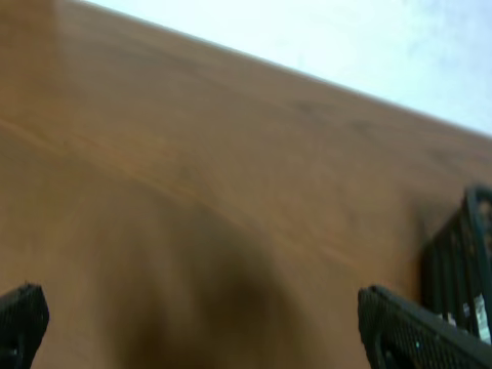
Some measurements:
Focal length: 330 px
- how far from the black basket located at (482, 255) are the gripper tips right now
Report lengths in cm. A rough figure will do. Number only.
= 27
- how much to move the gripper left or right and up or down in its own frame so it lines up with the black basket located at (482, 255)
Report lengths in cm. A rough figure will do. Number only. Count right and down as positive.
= 22, 9
